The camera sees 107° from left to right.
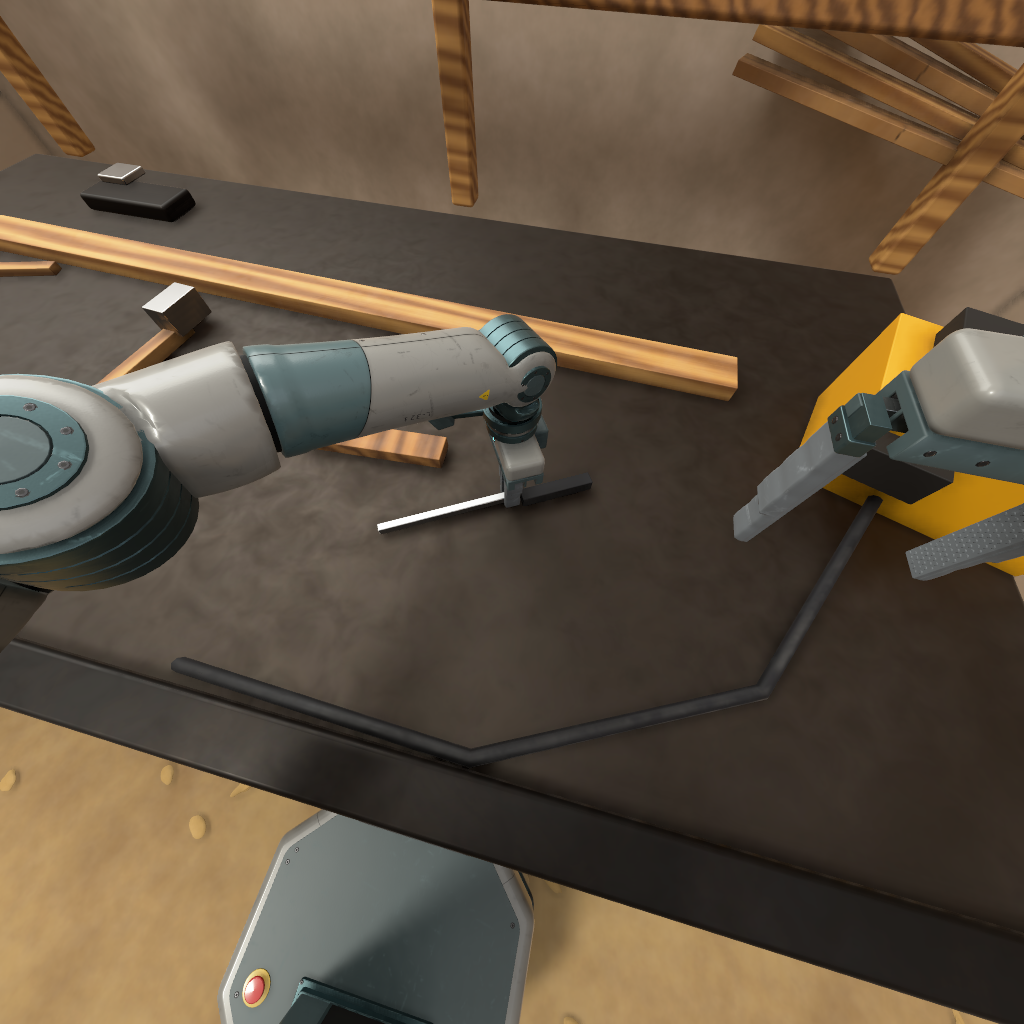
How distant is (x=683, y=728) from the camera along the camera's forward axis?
1.555 ft

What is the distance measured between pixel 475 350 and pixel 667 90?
1.668 m

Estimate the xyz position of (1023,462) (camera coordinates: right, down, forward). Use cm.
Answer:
(24.3, -2.4, 18.0)

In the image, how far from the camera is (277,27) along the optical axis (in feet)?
4.430

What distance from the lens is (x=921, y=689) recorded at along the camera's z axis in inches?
19.69

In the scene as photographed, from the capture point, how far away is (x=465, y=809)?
40.6 cm

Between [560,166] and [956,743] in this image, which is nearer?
[956,743]

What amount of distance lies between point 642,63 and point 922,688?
72.35 inches

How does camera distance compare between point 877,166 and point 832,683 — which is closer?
point 832,683

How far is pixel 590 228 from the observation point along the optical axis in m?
1.652

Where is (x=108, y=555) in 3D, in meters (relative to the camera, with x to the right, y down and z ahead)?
(-0.216, 0.023, 0.202)

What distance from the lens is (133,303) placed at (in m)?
0.854

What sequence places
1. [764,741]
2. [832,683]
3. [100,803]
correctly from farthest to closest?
[100,803] > [832,683] > [764,741]

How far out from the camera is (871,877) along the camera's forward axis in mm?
410

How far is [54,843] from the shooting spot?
973 mm

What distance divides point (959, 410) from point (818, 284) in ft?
3.554

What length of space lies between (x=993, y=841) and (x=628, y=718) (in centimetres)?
41.7

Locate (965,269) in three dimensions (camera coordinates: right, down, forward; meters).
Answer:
(1.765, -0.944, 1.471)

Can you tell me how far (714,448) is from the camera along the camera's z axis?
686mm

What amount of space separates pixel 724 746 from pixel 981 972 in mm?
255

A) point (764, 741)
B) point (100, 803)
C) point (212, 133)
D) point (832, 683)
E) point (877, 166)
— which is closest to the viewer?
point (764, 741)

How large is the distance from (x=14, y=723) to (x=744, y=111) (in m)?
2.957

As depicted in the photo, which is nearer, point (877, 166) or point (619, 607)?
point (619, 607)
